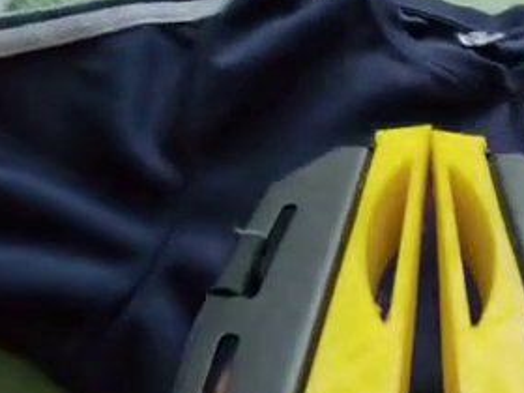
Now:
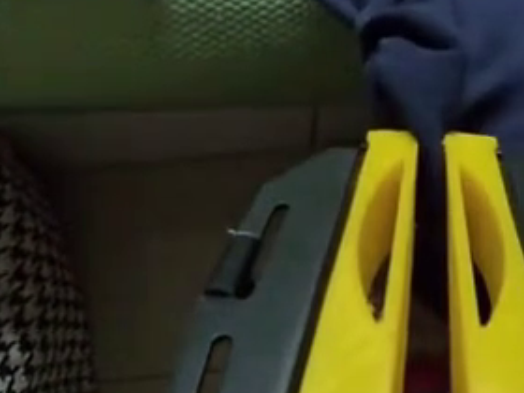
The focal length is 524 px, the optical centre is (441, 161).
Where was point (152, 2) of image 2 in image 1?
out of view
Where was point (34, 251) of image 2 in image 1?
out of view
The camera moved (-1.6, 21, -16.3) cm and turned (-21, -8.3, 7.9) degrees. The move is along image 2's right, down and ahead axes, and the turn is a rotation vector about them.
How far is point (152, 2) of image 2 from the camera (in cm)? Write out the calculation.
Same point in image 1: out of view, so can't triangulate
Estimated depth ≈ 35.9 cm
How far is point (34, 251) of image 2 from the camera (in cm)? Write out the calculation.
Same point in image 1: out of view, so can't triangulate
Estimated depth ≈ 51.1 cm
